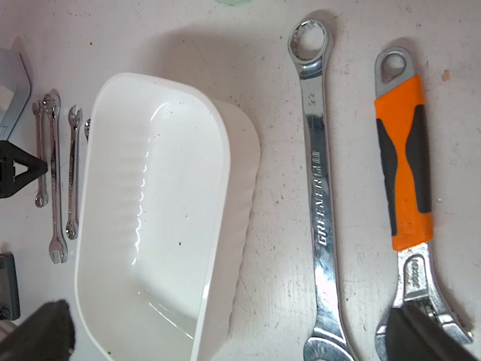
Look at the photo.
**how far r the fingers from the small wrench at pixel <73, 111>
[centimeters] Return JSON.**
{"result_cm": 42.7}

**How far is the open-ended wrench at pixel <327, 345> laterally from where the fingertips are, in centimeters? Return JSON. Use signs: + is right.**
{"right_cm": 6.6}

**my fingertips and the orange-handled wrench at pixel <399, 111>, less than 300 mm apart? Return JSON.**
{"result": true}

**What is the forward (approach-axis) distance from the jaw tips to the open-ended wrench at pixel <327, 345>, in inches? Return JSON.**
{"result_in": 3.7}

